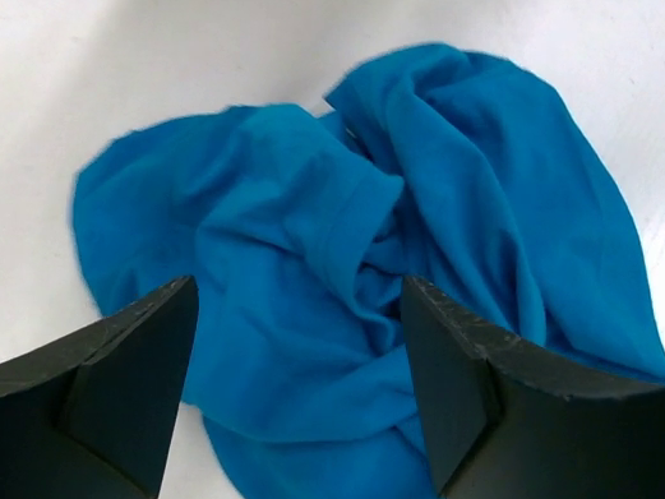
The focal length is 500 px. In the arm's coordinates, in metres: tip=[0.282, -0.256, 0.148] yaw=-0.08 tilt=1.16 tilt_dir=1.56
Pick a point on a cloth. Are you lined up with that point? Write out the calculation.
Cloth: at (448, 170)
Where the gripper would land if lowered vertically: (327, 310)
Gap right in the image ≈ 0.055 m
Gap up in the image ≈ 0.058 m
Image right, in the arm's axes = (cos(yaw), sin(yaw)) = (cos(-0.08), sin(-0.08)) = (0.997, -0.080)
Image up, in the arm's axes = (-sin(yaw), cos(yaw)) = (0.080, 0.997)
Move = gap right × image right + gap up × image up = 0.055 × (0.997, -0.080) + 0.058 × (0.080, 0.997) = (0.059, 0.053) m
Target = tip + move = (0.282, -0.256) + (0.059, 0.053) = (0.341, -0.203) m
Length of the move = √(0.059² + 0.053²) = 0.079 m
Lined up (within 0.02 m)? 0.079 ≥ 0.02, so no
